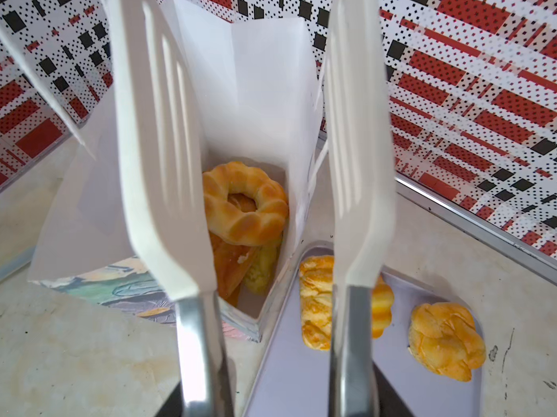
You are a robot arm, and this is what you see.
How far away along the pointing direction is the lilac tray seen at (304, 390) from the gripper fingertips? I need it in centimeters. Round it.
14cm.

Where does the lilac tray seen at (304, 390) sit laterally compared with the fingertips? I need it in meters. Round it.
0.03m to the right.

